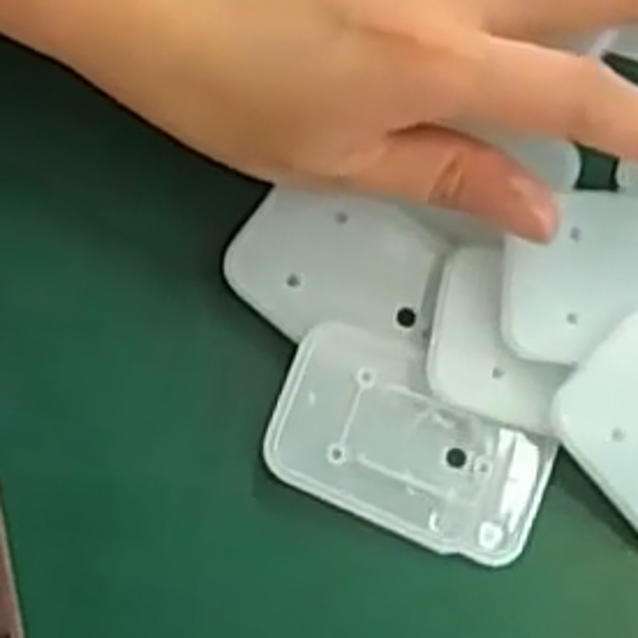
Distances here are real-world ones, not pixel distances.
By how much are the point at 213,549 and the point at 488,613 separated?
2.76 inches

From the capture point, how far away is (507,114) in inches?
12.14

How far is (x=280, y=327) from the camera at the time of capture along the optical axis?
0.345 m

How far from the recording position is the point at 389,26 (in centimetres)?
30.3

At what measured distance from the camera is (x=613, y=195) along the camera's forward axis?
1.134 ft

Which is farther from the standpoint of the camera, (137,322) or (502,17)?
(137,322)

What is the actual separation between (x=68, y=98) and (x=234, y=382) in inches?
3.32

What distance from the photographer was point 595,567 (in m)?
0.342

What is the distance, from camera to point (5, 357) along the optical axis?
0.351 m

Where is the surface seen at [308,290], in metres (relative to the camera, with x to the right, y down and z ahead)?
(-0.003, -0.007, 0.347)

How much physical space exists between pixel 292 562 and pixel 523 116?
0.403 feet

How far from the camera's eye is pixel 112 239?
1.146 feet

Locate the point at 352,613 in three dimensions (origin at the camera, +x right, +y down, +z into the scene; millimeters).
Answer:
(8, 73, 338)

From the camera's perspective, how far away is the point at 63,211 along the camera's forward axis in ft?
1.148

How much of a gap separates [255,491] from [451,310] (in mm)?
67

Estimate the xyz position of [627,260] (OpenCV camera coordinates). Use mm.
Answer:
(77, -15, 345)

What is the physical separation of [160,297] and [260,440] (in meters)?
0.045

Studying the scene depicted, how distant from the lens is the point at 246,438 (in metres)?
0.343

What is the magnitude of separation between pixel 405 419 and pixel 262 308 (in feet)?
0.150
